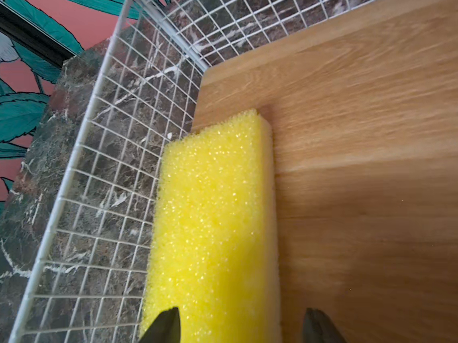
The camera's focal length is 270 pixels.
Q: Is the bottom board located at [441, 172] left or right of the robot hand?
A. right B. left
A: A
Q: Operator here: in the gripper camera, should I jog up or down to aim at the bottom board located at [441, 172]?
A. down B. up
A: B
